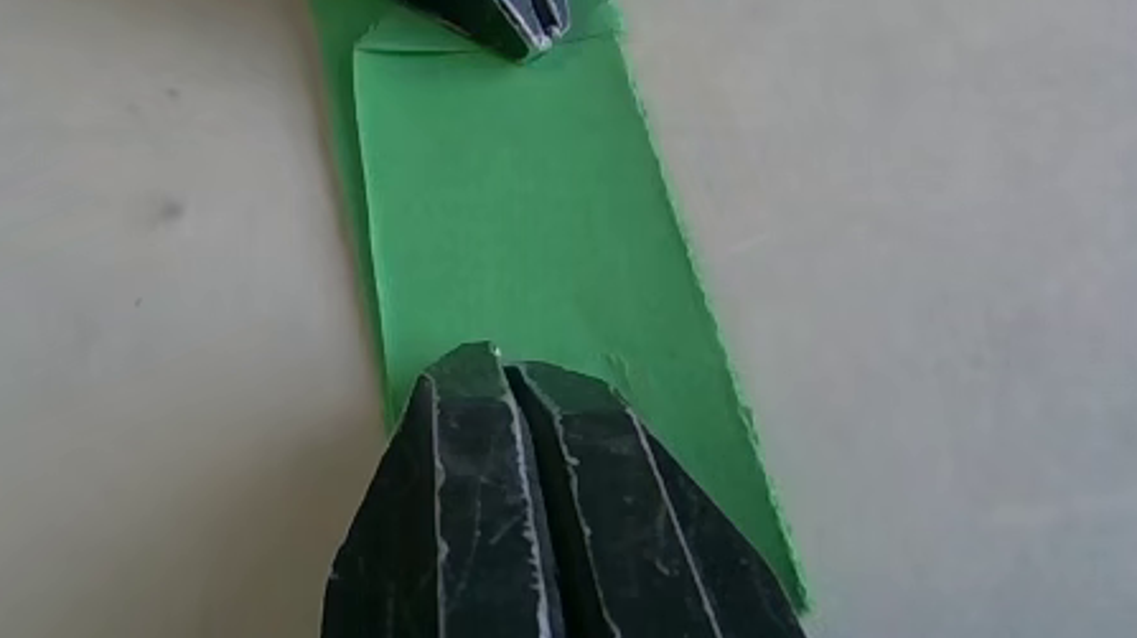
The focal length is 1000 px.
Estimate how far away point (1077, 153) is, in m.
0.12
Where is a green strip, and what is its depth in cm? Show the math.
Pixel: (504, 184)
Endpoints: (372, 318), (677, 219)
Apparent size = √((677 − 372)² + (318 − 219)²) = 321 px
Real size ≈ 3.6 cm
Distance = focal length × real size / apparent size = 1000 × 3.6 / 321 = 11.2 cm
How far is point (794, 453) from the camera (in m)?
0.10
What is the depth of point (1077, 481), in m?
0.10
